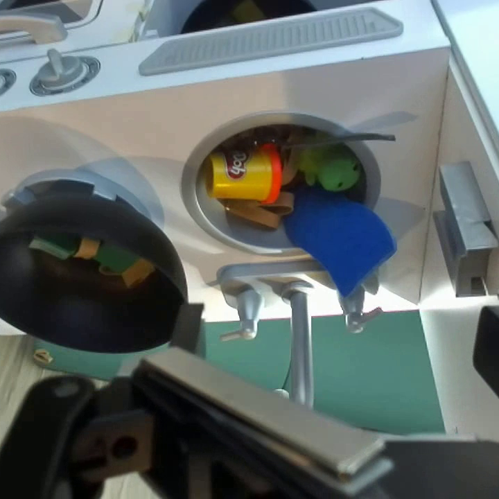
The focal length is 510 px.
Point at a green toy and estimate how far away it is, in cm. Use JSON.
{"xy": [326, 161], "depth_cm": 40.7}
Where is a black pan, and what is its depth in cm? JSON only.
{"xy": [67, 303], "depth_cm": 45.5}
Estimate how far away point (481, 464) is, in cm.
9.0
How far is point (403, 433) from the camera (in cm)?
185.0
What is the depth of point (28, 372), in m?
1.585
